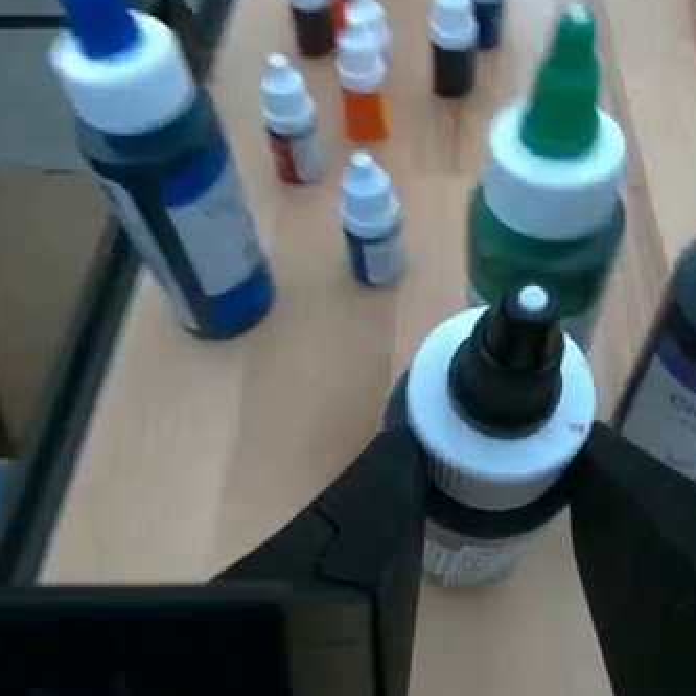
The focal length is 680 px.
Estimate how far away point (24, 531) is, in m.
0.188
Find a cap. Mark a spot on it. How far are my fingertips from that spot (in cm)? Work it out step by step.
Where the fingertips would meet: at (495, 448), depth ≈ 10.9 cm
Cap: at (559, 132), depth ≈ 12.6 cm
Forward = object depth − fingertip depth = 12.6 − 10.9 = 1.7 cm
Right of the fingertips ≈ 1.4 cm
Down from the fingertips ≈ -5.6 cm
Straight-line distance = √(forward² + right² + down²) = √(1.7² + 1.4² + (-5.6)²) = 6.0 cm
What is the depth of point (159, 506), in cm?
19.1
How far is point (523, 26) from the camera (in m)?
0.320
